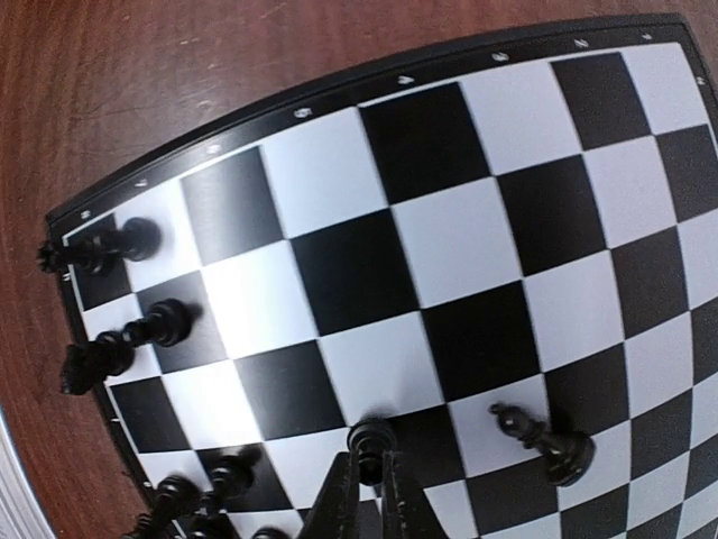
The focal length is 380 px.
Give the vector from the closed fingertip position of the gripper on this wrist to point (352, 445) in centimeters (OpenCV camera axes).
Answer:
(-0.5, 0.0, 1.5)

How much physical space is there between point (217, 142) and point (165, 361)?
3.09 inches

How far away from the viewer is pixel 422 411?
11.4cm

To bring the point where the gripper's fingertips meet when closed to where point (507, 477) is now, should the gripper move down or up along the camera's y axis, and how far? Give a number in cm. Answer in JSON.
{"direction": "down", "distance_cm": 1.9}

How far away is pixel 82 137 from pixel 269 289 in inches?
4.84

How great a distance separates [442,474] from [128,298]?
128 mm

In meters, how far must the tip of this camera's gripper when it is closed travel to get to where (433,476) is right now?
0.036

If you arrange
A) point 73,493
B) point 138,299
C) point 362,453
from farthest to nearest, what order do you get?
point 73,493 > point 138,299 > point 362,453

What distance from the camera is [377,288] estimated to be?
0.368ft

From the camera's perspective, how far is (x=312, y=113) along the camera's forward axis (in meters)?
0.110

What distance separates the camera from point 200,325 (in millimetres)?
119

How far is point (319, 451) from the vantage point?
0.119 metres

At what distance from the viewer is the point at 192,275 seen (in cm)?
11.8

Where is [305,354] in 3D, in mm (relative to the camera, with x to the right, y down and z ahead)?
(-18, 27, 116)

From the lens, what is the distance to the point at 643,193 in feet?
0.331

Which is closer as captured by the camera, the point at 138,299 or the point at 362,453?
the point at 362,453

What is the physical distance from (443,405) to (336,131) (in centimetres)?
9.1

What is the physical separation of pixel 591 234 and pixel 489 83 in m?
0.056

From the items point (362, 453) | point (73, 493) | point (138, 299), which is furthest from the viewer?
point (73, 493)

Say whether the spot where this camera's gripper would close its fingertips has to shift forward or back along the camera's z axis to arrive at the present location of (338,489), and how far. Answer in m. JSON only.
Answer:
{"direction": "back", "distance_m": 0.019}

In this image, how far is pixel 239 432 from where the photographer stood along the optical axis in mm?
121

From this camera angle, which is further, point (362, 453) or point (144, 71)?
point (144, 71)

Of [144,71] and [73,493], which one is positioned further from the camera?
[73,493]

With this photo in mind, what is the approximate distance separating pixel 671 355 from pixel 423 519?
0.356 feet

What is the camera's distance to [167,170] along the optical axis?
116mm

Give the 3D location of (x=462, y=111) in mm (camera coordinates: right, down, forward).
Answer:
(29, -46, 105)

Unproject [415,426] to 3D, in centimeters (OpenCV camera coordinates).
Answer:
(1.6, 5.1, 11.4)
